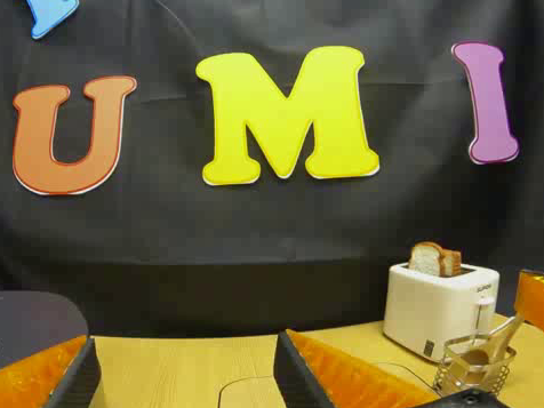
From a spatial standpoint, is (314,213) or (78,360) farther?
(314,213)

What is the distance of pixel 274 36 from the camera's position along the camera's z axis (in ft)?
2.243

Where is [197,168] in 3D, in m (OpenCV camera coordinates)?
(-0.142, -0.077, 0.683)

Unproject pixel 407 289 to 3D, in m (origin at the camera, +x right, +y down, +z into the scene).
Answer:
(0.242, 0.167, 0.596)

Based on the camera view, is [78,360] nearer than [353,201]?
Yes

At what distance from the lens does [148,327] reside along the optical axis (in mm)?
673

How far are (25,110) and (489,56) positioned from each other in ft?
3.443

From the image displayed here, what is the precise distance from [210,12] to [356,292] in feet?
2.390

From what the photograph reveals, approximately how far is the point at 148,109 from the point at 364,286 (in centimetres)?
59.7

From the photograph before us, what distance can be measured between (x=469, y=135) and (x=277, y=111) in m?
0.405

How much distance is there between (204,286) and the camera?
681mm

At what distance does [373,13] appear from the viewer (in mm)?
681

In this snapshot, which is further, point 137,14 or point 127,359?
point 137,14

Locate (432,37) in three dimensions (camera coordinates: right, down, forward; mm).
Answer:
(371, -393, 666)

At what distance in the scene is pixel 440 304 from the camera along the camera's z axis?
504mm

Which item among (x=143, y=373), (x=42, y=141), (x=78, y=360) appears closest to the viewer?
(x=78, y=360)

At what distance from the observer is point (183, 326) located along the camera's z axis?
683 mm

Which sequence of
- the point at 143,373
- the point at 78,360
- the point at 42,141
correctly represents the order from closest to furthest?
the point at 78,360 < the point at 143,373 < the point at 42,141

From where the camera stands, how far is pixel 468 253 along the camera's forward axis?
69.1cm

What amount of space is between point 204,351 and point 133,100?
1.916ft

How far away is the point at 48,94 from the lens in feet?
2.226

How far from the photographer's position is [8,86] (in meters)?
0.674

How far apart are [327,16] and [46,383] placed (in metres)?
0.816
